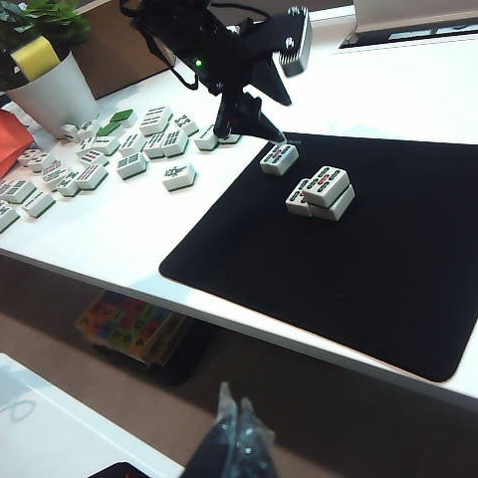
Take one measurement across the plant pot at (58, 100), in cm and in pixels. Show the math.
Actual size: about 13.2 cm
Opposite edges: (31, 116), (86, 83)
Apparent size = sqrt((86 - 31)^2 + (116 - 83)^2) = 64 px
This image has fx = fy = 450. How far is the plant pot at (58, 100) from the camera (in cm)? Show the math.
Depth = focal length * actual size / apparent size = 450 * 13.2 / 64 = 92.8 cm
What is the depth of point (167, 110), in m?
0.860
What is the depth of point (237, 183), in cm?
63.3
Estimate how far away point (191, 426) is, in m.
1.310
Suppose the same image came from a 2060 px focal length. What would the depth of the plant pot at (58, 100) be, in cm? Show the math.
Depth = focal length * actual size / apparent size = 2060 * 13.2 / 64 = 424.9 cm
